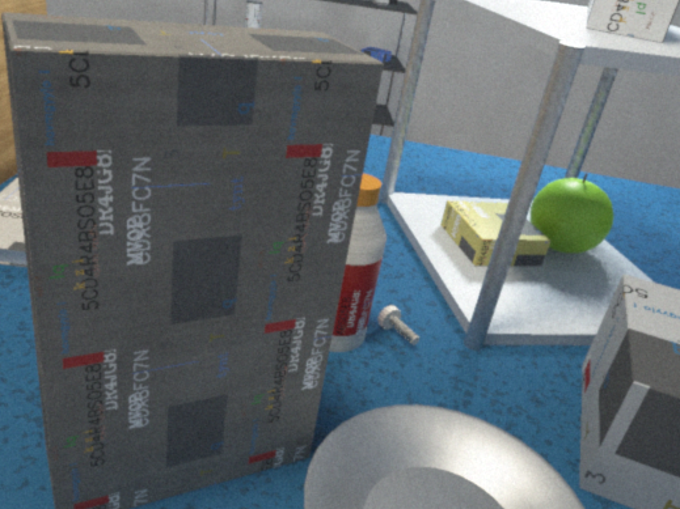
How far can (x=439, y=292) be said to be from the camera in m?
0.572

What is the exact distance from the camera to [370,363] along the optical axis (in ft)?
1.527

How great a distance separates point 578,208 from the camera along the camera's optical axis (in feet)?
2.019

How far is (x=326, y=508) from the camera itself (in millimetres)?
327

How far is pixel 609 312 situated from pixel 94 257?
37.7 cm

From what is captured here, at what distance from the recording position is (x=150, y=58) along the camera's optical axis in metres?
0.216

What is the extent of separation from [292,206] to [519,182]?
217 mm

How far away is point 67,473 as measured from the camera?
29.2 cm

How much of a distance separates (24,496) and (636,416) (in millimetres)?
338

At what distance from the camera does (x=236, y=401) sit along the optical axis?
32.1cm

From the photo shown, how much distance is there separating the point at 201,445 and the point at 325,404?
0.113m

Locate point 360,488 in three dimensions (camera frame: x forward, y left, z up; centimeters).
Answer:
(35.4, -1.2, -13.4)

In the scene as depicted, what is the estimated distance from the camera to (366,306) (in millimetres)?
461

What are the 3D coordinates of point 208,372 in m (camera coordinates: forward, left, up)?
(0.302, 0.065, -0.058)

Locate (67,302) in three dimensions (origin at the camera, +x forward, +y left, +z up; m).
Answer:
(0.248, 0.111, -0.020)

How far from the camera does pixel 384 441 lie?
38.1cm
